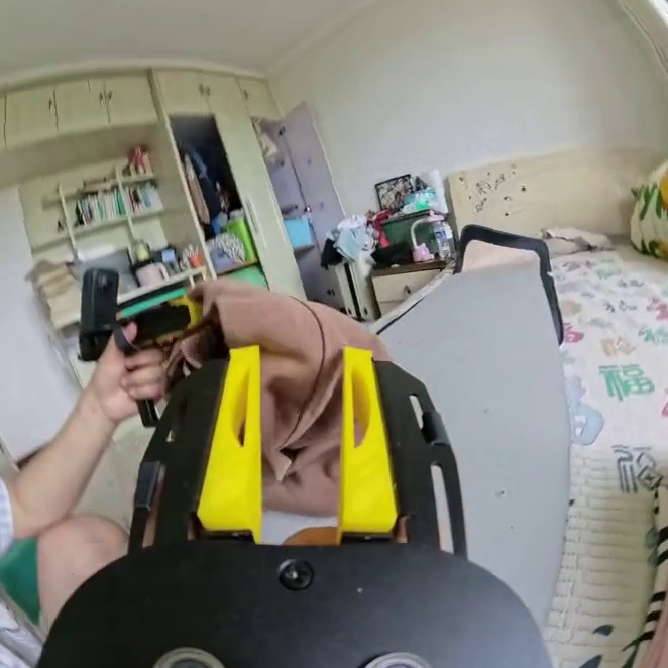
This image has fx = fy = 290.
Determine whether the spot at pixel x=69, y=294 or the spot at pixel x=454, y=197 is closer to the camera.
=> the spot at pixel x=69, y=294
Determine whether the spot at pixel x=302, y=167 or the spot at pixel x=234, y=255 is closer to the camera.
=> the spot at pixel x=234, y=255
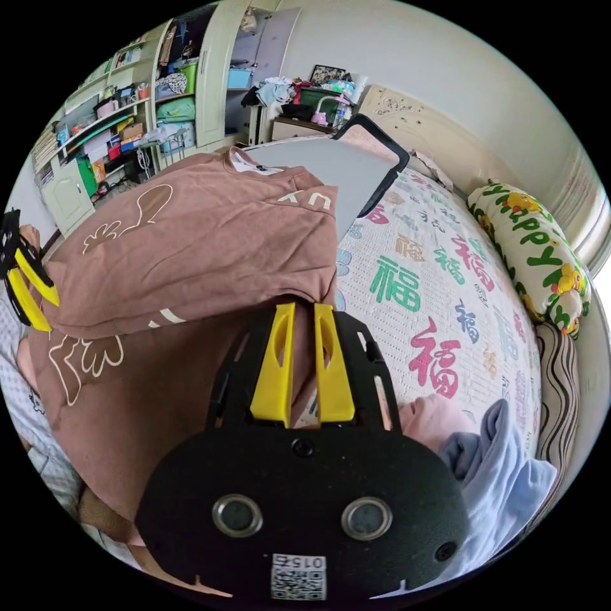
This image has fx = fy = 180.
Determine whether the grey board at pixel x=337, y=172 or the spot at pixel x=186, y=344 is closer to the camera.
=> the spot at pixel x=186, y=344
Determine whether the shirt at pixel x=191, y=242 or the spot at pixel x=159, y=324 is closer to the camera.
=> the spot at pixel x=159, y=324
